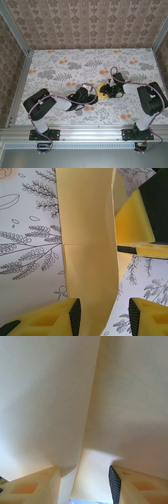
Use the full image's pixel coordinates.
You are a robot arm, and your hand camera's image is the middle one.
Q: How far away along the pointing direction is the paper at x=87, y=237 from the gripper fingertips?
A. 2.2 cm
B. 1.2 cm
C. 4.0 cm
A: C
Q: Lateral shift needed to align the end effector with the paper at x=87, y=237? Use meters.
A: Left: 0.014 m.
